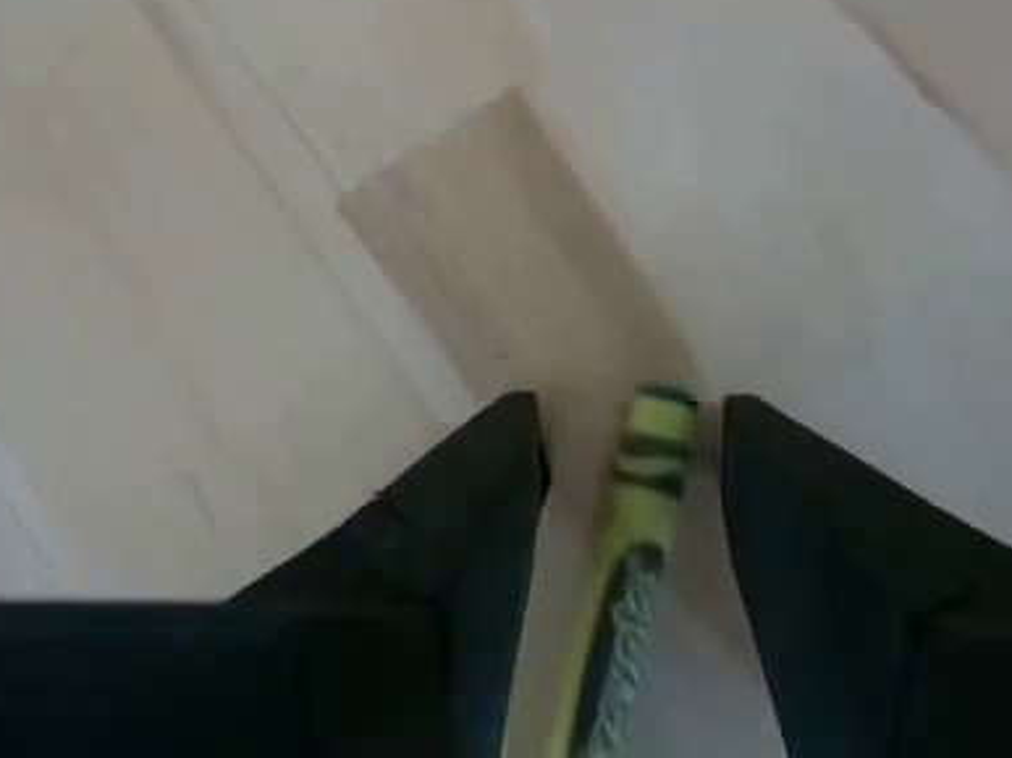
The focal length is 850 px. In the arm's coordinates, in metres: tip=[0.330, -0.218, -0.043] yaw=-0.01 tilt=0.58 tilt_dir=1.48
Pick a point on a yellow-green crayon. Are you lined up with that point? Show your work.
Yellow-green crayon: at (627, 575)
Where the gripper would land: (635, 441)
Error right in the image ~ -0.003 m
Error up in the image ~ -0.016 m
Image right, in the arm's axes = (cos(yaw), sin(yaw)) = (cos(-0.01), sin(-0.01)) = (1.000, -0.010)
Image up, in the arm's axes = (-sin(yaw), cos(yaw)) = (0.010, 1.000)
Move = error right * image right + error up * image up = -0.003 * (1.000, -0.010) + (-0.016) * (0.010, 1.000) = (-0.003, -0.016) m
Goal = tip + move = (0.330, -0.218) + (-0.003, -0.016) = (0.327, -0.234) m
Distance to move = sqrt((-0.003)**2 + (-0.016)**2) = 0.016 m
Lined up (within 0.02 m)? 0.016 < 0.02, so yes
